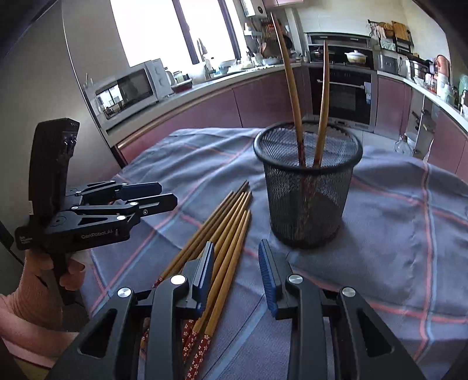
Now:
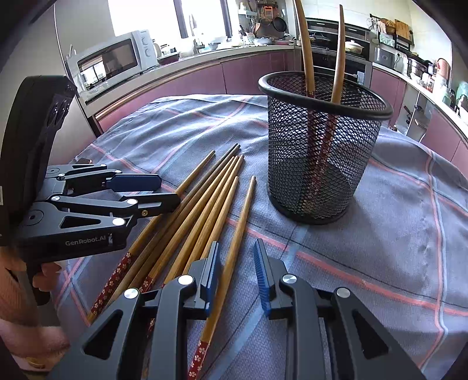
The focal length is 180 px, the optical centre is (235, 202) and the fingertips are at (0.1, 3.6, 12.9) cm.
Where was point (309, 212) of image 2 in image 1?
[301, 239]
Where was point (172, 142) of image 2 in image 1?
[191, 178]
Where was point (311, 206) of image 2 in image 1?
[301, 235]
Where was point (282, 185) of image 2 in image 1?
[279, 217]
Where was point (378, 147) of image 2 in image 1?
[371, 172]
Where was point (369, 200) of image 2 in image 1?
[358, 224]
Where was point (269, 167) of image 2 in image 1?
[269, 203]
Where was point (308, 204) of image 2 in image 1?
[298, 233]
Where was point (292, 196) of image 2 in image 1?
[287, 227]
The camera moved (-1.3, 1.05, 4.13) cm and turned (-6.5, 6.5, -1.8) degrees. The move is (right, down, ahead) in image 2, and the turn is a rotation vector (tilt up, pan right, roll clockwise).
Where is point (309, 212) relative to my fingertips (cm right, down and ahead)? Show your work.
Same point in image 1: (301, 239)
Lens distortion: small
Corrected for the turn = (301, 239) rotated by (6.5, -6.5, 1.8) degrees = (277, 219)
Shift in x = 277 - 309 = -32 px
Pixels from centre = 277 - 235 = 42 px
Depth = (focal length · move right - pixels from centre · move ahead) / shift = (180 · (-1.3) - 42 · 4.13) / (-32) = (-234 - 173.46) / (-32) = -407.46 / (-32) = 12.7 cm
Right of the camera ≈ 5.6 cm
Down from the camera ≈ 0.8 cm
From the fingertips = (right, down, depth) - fingertips = (5.6, 0.8, 12.7) - (0.1, 3.6, 12.9) = (5.5, -2.8, -0.2) cm
Between the fingers? no
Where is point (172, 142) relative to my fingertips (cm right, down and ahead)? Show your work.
Same point in image 1: (191, 178)
Lens distortion: too large to triangulate
Depth ≈ 23.3 cm
Right of the camera ≈ -8.9 cm
Down from the camera ≈ -8.5 cm
From the fingertips = (right, down, depth) - fingertips = (-8.9, -8.5, 23.3) - (0.1, 3.6, 12.9) = (-9.0, -12.1, 10.4) cm
Between the fingers? no
